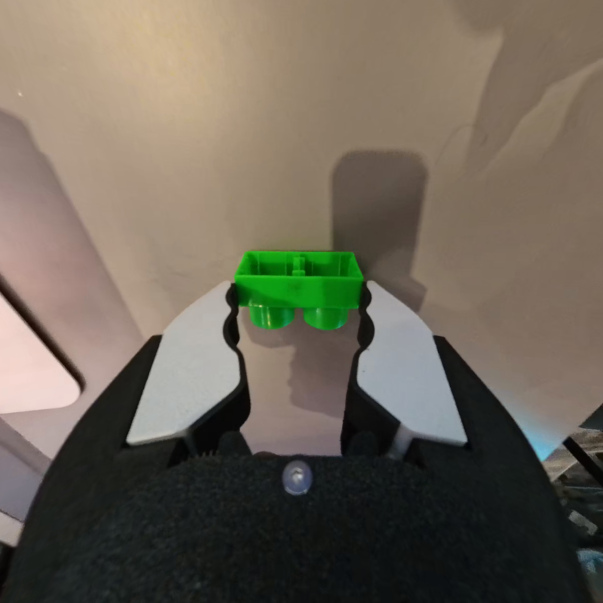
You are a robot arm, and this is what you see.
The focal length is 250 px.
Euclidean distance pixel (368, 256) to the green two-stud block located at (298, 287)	5.7 cm
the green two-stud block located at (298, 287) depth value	12.6 cm
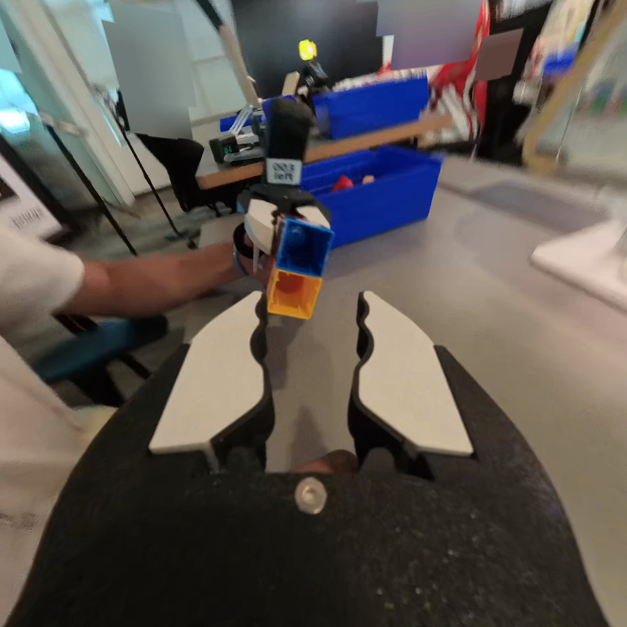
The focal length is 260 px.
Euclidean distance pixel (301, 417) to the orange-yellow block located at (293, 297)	12.7 cm
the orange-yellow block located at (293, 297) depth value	19.3 cm
